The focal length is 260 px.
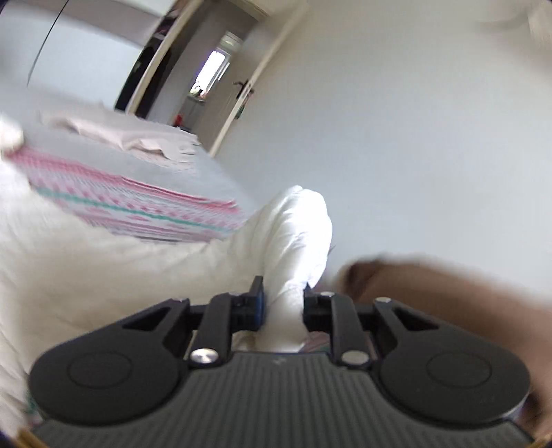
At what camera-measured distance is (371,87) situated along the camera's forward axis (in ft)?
3.801

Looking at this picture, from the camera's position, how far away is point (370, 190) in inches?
44.19

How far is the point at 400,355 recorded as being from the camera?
53 mm

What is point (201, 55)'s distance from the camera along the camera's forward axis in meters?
2.934

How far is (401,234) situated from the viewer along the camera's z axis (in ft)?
3.286

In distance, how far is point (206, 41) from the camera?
283.8cm

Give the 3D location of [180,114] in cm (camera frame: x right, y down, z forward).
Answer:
(-153.1, -167.2, 352.1)

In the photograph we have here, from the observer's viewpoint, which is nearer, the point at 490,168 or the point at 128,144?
the point at 128,144

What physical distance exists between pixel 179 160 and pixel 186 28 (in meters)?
3.142

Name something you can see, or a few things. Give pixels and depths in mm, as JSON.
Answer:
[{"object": "wall", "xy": [414, 121], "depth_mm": 994}]

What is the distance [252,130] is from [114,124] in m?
1.132

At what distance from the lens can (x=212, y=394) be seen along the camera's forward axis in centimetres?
4.4

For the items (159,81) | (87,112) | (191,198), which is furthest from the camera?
(159,81)

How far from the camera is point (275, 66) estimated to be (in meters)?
1.700

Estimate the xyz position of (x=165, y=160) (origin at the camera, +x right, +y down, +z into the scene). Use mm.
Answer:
(-335, -185, 693)

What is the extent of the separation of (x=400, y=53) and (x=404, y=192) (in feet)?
2.598

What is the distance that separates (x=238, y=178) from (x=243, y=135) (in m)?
0.338

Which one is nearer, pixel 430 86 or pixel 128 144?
pixel 128 144
